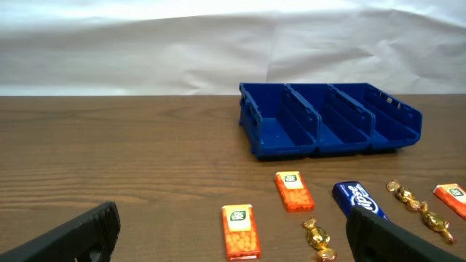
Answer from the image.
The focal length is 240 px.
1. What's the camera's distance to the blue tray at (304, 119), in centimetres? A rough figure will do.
It's about 41 centimetres away.
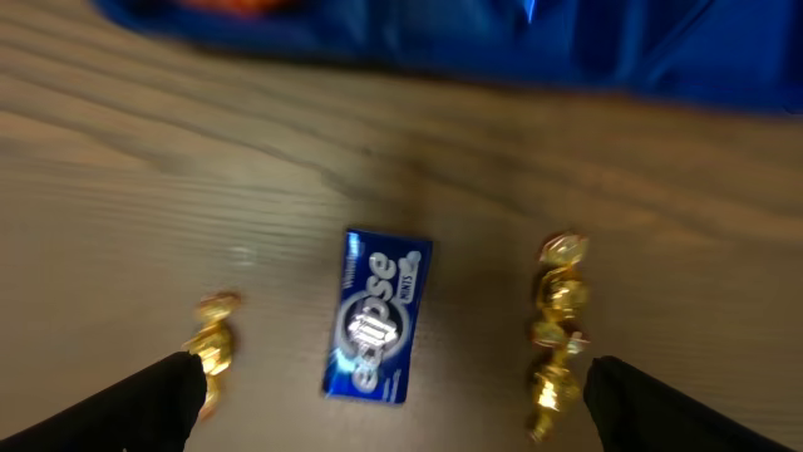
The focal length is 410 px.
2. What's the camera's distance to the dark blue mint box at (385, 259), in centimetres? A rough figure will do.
It's about 18 centimetres away.
